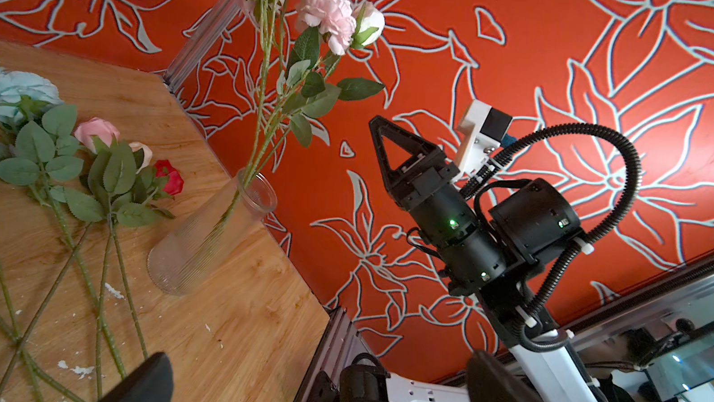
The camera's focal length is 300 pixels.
From the camera's view, to reach the white rosebud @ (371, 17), which way must the vase travel horizontally? Answer: Right
Could you check whether the pink bloom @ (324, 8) is right or left of the gripper in this image? Answer: Right
relative to the white rosebud, is the vase down or up in the photo Answer: Down
Quick check: if the gripper pushes 100cm straight ahead, do the fingertips go beyond the white rosebud? Answer: Yes
Advancing 50cm: do the gripper fingertips stop short of the vase? Answer: No
